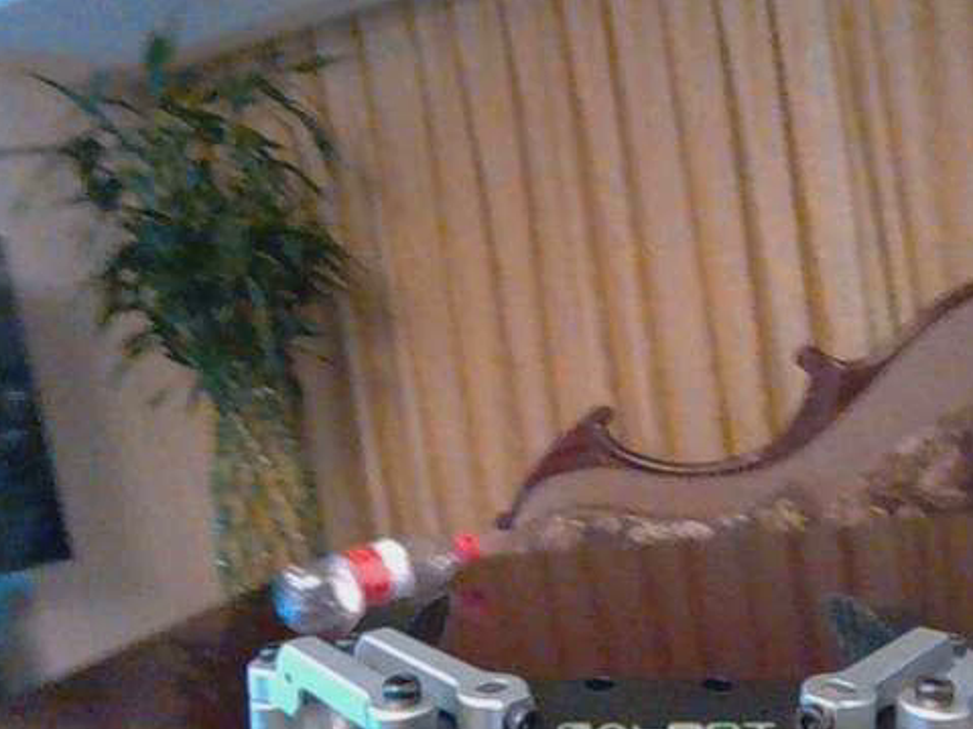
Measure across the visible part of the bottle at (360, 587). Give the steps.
True size ≈ 21.2 cm
Edge pixels: (276, 612), (480, 552)
Apparent size = sqrt((480 - 276)^2 + (612 - 552)^2) = 213 px
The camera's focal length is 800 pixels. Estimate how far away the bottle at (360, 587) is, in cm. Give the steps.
Depth = focal length * true size / apparent size = 800 * 21.2 / 213 = 79.6 cm
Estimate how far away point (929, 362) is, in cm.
186.6
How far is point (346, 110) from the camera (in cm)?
281.8
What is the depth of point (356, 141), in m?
2.82
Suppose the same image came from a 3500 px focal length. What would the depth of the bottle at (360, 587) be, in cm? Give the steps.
Depth = focal length * true size / apparent size = 3500 * 21.2 / 213 = 348.4 cm
